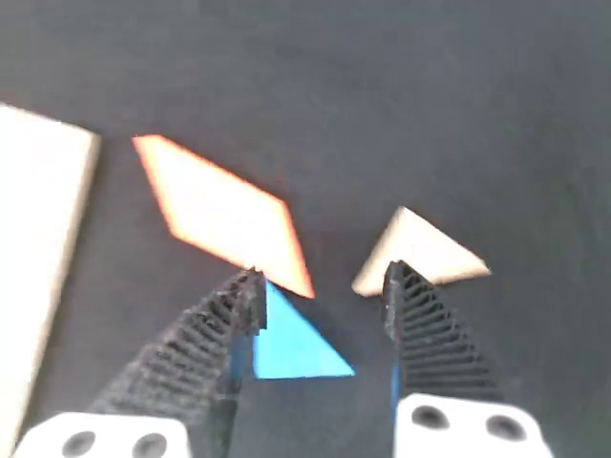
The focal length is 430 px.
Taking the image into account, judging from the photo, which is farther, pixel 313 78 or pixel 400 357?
pixel 313 78

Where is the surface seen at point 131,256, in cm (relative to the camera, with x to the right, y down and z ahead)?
(-5.9, 1.2, 15.1)

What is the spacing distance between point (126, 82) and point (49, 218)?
52 mm

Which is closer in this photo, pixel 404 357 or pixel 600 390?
pixel 404 357

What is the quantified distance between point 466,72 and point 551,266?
0.081 metres

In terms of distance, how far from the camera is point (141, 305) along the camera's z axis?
15.3 cm

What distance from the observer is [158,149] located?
14.9 cm

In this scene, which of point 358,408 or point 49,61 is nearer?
point 49,61

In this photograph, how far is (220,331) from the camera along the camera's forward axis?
10.0 centimetres

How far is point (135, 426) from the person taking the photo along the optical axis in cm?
7.2

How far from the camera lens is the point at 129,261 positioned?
15.1 centimetres

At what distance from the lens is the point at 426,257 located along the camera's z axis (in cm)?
15.7

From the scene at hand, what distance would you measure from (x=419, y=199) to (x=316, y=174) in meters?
0.040

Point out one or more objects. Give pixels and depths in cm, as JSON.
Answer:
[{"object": "blue triangle", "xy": [291, 346], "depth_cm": 15.3}, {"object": "cream triangle", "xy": [420, 250], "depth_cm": 15.6}, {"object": "orange parallelogram", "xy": [215, 211], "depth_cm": 14.7}]

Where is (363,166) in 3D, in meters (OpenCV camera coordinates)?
(0.023, -0.020, 0.158)

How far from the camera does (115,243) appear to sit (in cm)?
15.0

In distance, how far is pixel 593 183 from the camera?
0.168 metres

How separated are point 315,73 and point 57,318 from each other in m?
0.124
